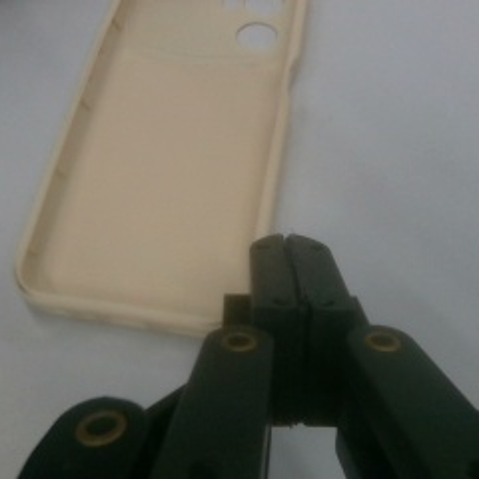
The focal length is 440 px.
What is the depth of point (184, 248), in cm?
15.3
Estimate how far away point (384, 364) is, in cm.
6.5
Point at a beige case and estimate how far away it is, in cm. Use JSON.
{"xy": [156, 202], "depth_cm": 16.0}
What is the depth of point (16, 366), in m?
0.141
